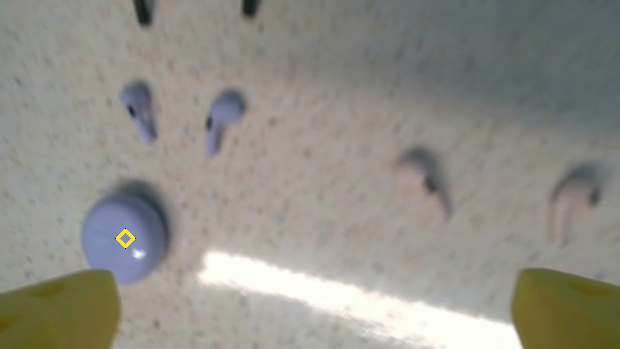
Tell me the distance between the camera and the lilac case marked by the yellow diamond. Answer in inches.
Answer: 8.9 inches.
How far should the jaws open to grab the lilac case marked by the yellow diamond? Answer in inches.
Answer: 1.9 inches.
